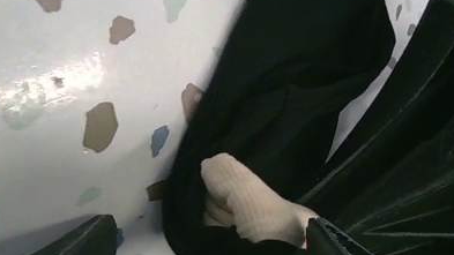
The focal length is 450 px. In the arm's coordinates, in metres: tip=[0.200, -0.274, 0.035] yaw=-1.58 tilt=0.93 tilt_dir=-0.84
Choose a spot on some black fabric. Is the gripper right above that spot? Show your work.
Black fabric: pixel (311, 39)
Where the gripper would land: (169, 208)
Gap right in the image: about 0.081 m
Gap up in the image: about 0.059 m
Image right, in the arm's axes = (cos(yaw), sin(yaw)) = (cos(-1.58), sin(-1.58)) = (-0.009, -1.000)
Image up, in the arm's axes = (-sin(yaw), cos(yaw)) = (1.000, -0.009)
Move = gap right * image right + gap up * image up = 0.081 * (-0.009, -1.000) + 0.059 * (1.000, -0.009) = (0.058, -0.082) m
New position = tip + move = (0.200, -0.274) + (0.058, -0.082) = (0.258, -0.356) m
Distance to move = sqrt(0.058^2 + (-0.082)^2) = 0.100 m
Lined up (within 0.02 m)? 0.100 >= 0.02, so no
